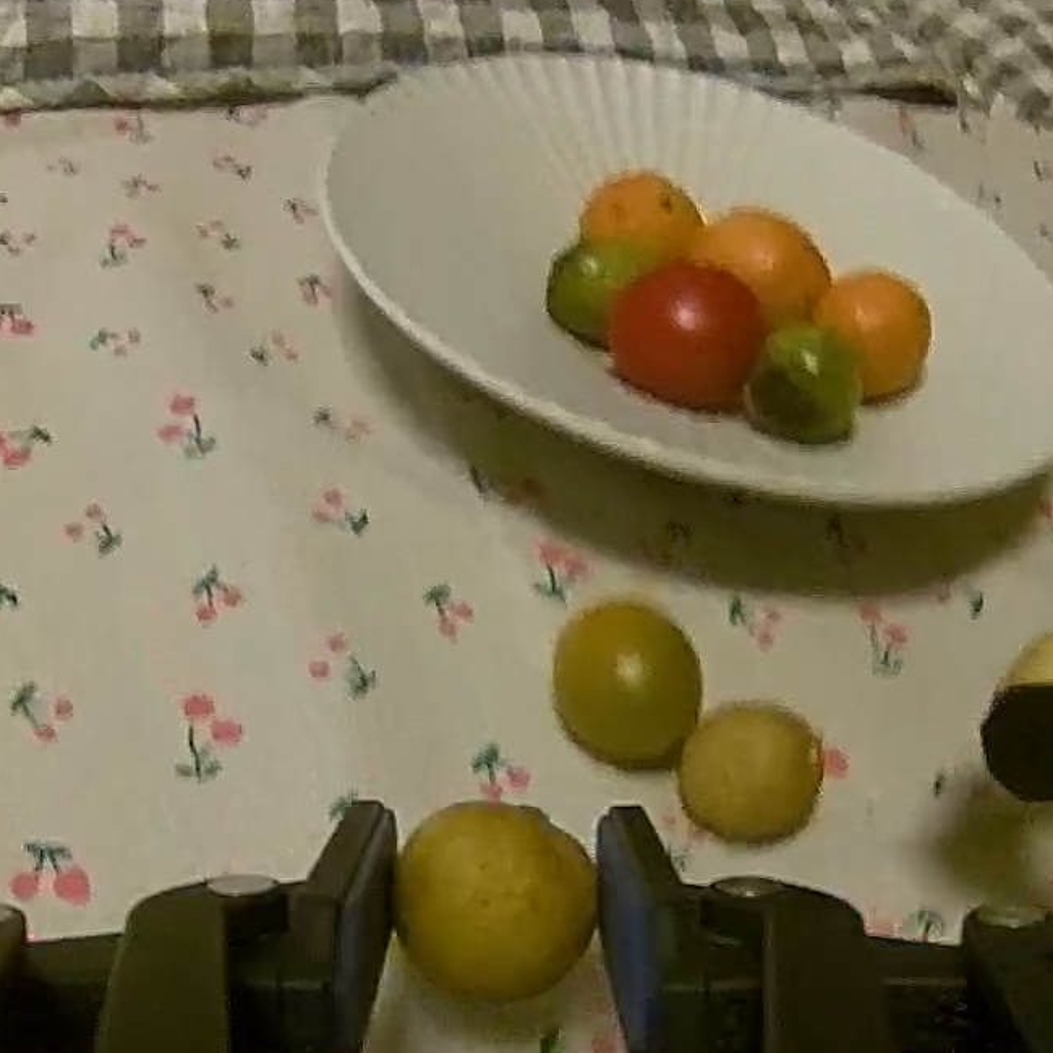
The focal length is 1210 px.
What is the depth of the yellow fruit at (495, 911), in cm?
15.4
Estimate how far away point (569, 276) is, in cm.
30.7
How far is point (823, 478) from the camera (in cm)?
25.8
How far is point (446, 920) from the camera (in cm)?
14.2
